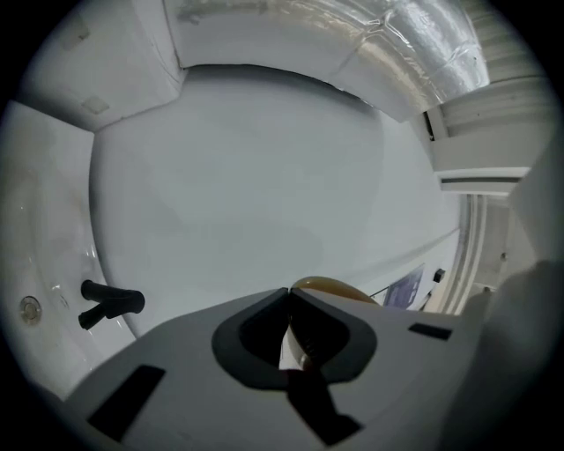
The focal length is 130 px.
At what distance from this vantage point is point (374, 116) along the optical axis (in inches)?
14.39

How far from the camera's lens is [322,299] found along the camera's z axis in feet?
0.288

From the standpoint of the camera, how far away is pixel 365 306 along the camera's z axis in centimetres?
6.8

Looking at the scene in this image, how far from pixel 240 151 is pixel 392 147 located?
0.586 meters

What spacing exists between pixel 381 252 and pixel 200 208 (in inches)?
23.94

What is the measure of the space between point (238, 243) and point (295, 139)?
283 millimetres

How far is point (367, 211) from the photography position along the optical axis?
39.6cm

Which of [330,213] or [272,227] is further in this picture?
[330,213]

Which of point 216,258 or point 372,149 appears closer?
point 216,258

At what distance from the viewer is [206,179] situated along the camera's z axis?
0.246 meters

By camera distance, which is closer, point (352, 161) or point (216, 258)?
point (216, 258)

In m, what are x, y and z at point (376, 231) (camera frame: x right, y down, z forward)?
(0.335, 0.024, 0.426)

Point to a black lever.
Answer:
[110, 303]

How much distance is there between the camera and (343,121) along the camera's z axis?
32.5 cm

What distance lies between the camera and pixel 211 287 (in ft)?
0.915

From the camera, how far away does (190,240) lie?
25.3cm

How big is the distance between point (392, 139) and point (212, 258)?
2.520 feet

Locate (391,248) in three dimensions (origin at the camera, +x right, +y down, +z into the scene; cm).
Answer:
(45.9, 10.4, 47.4)
